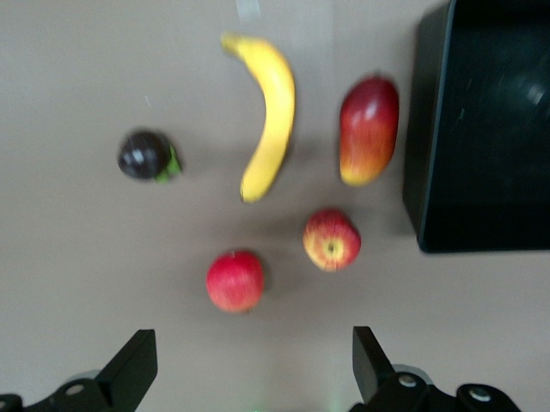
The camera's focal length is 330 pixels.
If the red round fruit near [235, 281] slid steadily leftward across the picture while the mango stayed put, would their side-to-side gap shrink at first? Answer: No.
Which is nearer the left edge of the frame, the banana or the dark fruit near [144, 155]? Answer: The dark fruit.
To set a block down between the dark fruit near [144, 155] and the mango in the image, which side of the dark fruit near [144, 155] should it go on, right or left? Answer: Right.
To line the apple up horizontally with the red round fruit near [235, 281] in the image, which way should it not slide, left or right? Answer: Right.
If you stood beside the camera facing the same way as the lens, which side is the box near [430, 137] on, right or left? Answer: Right.
